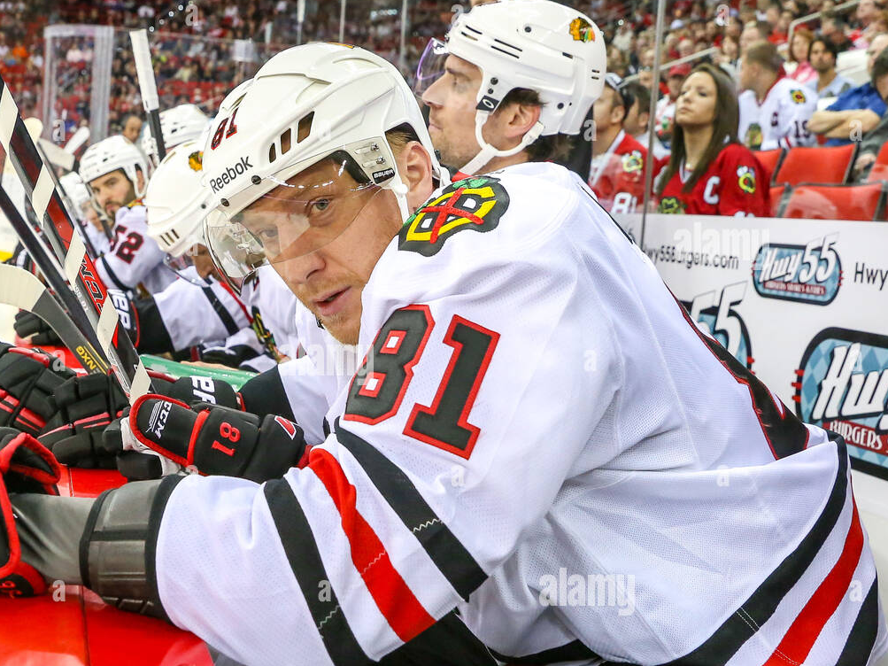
What's the depth of the white hockey helmet near (304,137) in this frame? Tell me briefly.
Approximately 160 cm.
